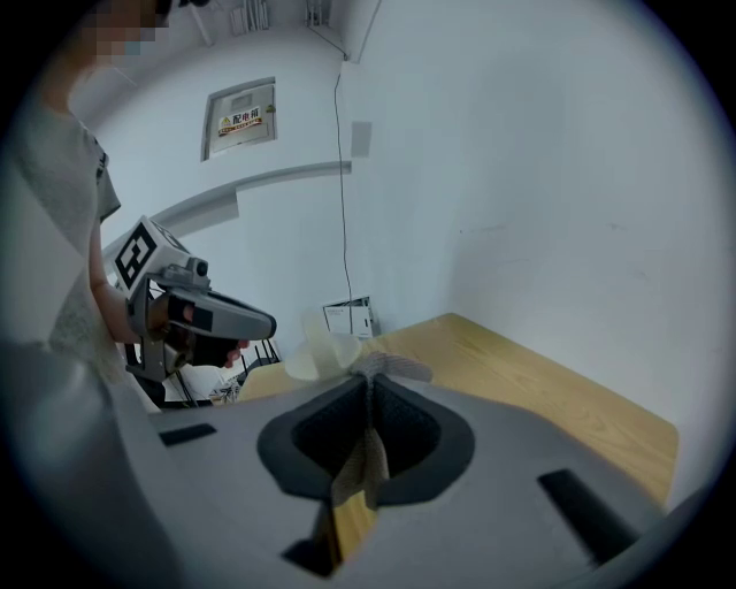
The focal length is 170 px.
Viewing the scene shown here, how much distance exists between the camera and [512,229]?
0.872 feet

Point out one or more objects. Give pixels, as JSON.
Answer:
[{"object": "grey cloth", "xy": [396, 366]}, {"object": "white cup", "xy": [322, 354]}]

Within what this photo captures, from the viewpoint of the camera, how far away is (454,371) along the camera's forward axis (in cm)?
28.5

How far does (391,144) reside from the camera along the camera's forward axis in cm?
57.7

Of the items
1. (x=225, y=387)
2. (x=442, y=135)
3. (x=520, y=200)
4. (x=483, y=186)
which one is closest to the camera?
(x=520, y=200)

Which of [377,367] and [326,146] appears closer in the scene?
[377,367]

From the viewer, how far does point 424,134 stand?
0.396m

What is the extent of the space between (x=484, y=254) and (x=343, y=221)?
784 millimetres

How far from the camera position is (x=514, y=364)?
25.3 cm

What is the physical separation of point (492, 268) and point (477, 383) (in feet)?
0.795

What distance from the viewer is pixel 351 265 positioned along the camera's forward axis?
1.003 meters

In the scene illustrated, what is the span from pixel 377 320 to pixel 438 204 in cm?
75.7

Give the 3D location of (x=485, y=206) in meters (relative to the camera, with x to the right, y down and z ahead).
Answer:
(0.248, -0.179, 0.309)

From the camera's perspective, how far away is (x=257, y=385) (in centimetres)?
31.8

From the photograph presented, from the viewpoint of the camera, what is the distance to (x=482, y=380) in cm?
24.6

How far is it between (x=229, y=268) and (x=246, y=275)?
12.4 centimetres

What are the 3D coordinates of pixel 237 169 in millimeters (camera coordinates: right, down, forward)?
(-710, -649, 684)

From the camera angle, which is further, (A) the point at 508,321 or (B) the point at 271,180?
(B) the point at 271,180
